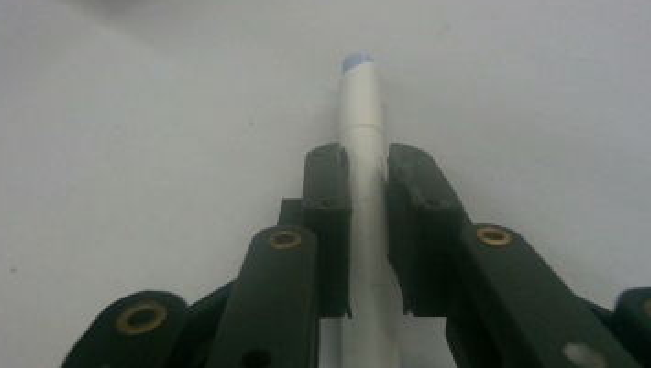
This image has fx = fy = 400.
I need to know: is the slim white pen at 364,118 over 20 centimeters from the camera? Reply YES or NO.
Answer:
NO
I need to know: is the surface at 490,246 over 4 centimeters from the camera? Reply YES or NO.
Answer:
YES
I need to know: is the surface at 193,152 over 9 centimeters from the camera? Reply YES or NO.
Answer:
YES
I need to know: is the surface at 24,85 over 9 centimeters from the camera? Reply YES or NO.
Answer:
YES
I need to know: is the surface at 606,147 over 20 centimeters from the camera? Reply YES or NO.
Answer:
NO
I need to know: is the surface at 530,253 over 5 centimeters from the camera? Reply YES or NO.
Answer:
YES
